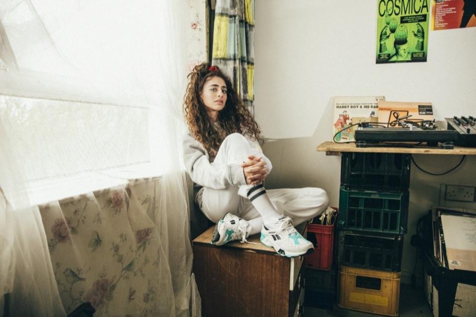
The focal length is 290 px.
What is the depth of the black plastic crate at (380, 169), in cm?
148.5
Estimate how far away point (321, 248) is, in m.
1.620
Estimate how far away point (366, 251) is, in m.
1.502
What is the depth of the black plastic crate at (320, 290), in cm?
160.5
